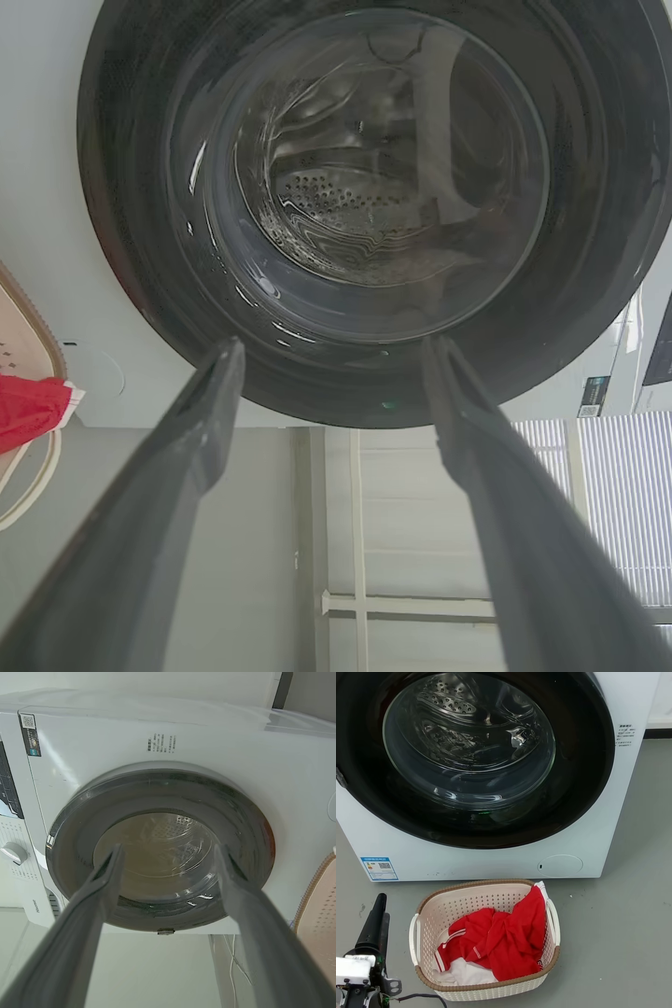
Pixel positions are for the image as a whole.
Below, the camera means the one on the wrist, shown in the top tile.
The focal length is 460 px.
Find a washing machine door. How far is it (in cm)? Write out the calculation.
Position in the image: (608, 216)
Edge pixels: (89, 214), (671, 214)
Apparent span = 671 − 89 = 582 px
Actual span ≈ 49.9 cm
Distance = focal length × actual span ÷ apparent span = 460 × 49.9 ÷ 582 = 39.4 cm
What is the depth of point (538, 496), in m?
0.064
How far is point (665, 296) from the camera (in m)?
0.458
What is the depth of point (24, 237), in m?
0.487
